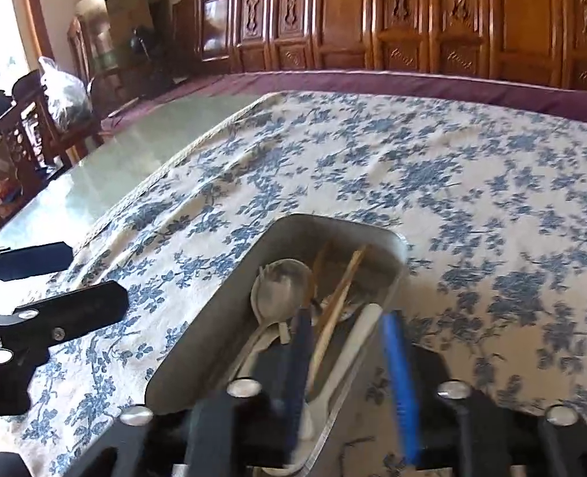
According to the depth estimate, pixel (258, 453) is 0.2 feet from the camera.
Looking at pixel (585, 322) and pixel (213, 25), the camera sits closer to pixel (585, 322).
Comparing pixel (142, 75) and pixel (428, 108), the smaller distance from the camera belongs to pixel (428, 108).
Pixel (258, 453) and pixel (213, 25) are 6.3 feet apart.
